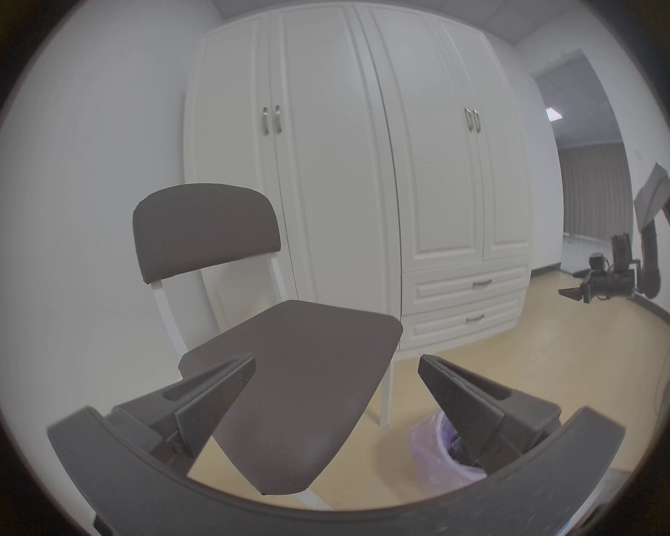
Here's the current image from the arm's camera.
<question>What's the camera's distance to the spot at column 445, row 397?
A: 60 mm
B: 114 mm</question>
<answer>A</answer>
<question>Pick the farther one: the spot at column 221, row 214 or the spot at column 289, row 248.
A: the spot at column 221, row 214
B: the spot at column 289, row 248</question>
<answer>B</answer>
<question>How far does the spot at column 331, row 176 lie from the point of view of this shot?
A: 1177 mm
B: 568 mm</question>
<answer>B</answer>
<question>What's the distance to the spot at column 373, row 431 from the camera position?
A: 897 mm
B: 466 mm
C: 242 mm</question>
<answer>B</answer>
<question>Which is the more distant of the spot at column 273, row 347 and the spot at column 412, row 325?
A: the spot at column 412, row 325
B: the spot at column 273, row 347</question>
<answer>A</answer>
